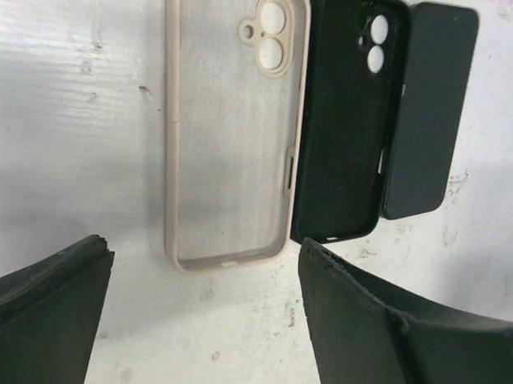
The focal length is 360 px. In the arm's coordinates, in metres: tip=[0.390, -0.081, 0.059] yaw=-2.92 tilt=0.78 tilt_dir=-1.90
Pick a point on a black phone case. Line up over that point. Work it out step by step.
Black phone case: at (345, 124)
Where the gripper would land: (164, 216)
Gap right in the image ≈ 0.117 m
Gap up in the image ≈ 0.047 m
Image right, in the arm's axes = (cos(yaw), sin(yaw)) = (cos(-2.92), sin(-2.92)) = (-0.976, -0.220)
Image up, in the arm's axes = (-sin(yaw), cos(yaw)) = (0.220, -0.976)
Move = gap right × image right + gap up × image up = 0.117 × (-0.976, -0.220) + 0.047 × (0.220, -0.976) = (-0.104, -0.072) m
Target = tip + move = (0.390, -0.081) + (-0.104, -0.072) = (0.286, -0.153) m
Distance to move = √((-0.104)² + (-0.072)²) = 0.126 m
Lined up already (within 0.02 m)? 0.126 ≥ 0.02, so no
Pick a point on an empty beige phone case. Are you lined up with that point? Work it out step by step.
Empty beige phone case: at (233, 132)
Where the gripper would land: (164, 216)
Gap right in the image ≈ 0.040 m
Gap up in the image ≈ 0.042 m
Image right, in the arm's axes = (cos(yaw), sin(yaw)) = (cos(-2.92), sin(-2.92)) = (-0.976, -0.220)
Image up, in the arm's axes = (-sin(yaw), cos(yaw)) = (0.220, -0.976)
Move = gap right × image right + gap up × image up = 0.040 × (-0.976, -0.220) + 0.042 × (0.220, -0.976) = (-0.030, -0.050) m
Target = tip + move = (0.390, -0.081) + (-0.030, -0.050) = (0.360, -0.131) m
Distance to move = √((-0.030)² + (-0.050)²) = 0.058 m
Lined up (within 0.02 m)? 0.058 ≥ 0.02, so no
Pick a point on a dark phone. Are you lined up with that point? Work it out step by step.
Dark phone: at (428, 108)
Where the gripper would land: (164, 216)
Gap right in the image ≈ 0.192 m
Gap up in the image ≈ 0.058 m
Image right, in the arm's axes = (cos(yaw), sin(yaw)) = (cos(-2.92), sin(-2.92)) = (-0.976, -0.220)
Image up, in the arm's axes = (-sin(yaw), cos(yaw)) = (0.220, -0.976)
Move = gap right × image right + gap up × image up = 0.192 × (-0.976, -0.220) + 0.058 × (0.220, -0.976) = (-0.175, -0.099) m
Target = tip + move = (0.390, -0.081) + (-0.175, -0.099) = (0.215, -0.180) m
Distance to move = √((-0.175)² + (-0.099)²) = 0.201 m
Lined up (within 0.02 m)? 0.201 ≥ 0.02, so no
